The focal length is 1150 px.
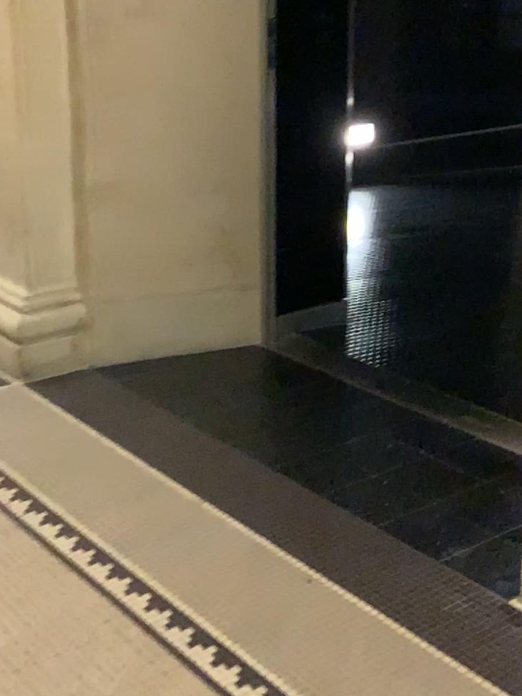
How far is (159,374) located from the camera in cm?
377

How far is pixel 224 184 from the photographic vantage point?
12.6ft

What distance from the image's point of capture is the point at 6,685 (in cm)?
222

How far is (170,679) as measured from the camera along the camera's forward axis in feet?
7.33

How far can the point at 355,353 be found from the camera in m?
3.82

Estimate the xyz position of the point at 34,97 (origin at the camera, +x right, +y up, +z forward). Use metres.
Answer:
(-0.71, 0.79, 3.57)

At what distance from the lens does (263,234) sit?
13.0 feet

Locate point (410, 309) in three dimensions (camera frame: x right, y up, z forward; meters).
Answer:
(0.47, 0.12, 3.69)

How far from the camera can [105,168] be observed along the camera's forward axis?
3.66 m

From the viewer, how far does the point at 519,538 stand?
2618 millimetres

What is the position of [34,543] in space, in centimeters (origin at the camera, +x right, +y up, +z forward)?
(-53, -45, 272)

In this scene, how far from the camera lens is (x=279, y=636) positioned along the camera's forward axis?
2.38m

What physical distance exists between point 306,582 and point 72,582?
1.67 feet
